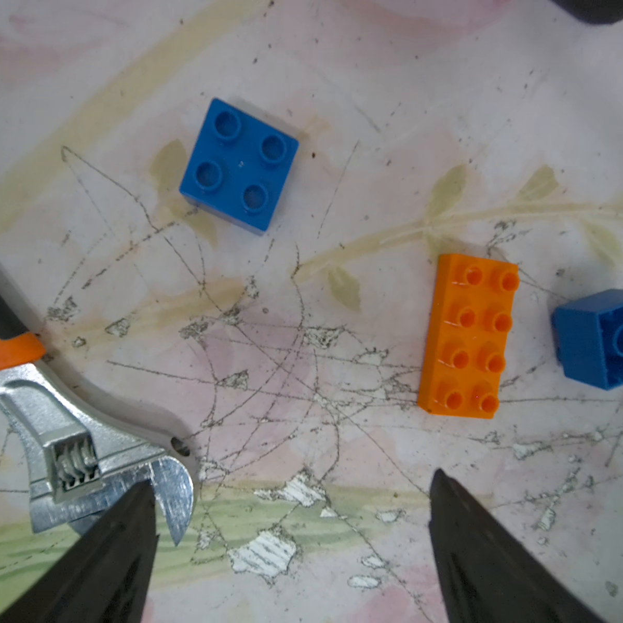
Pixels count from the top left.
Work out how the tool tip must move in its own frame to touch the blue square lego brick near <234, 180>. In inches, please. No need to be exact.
left by 1, up by 3, forward by 2
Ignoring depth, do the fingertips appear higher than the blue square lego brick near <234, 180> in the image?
no
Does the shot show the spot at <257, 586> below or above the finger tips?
below
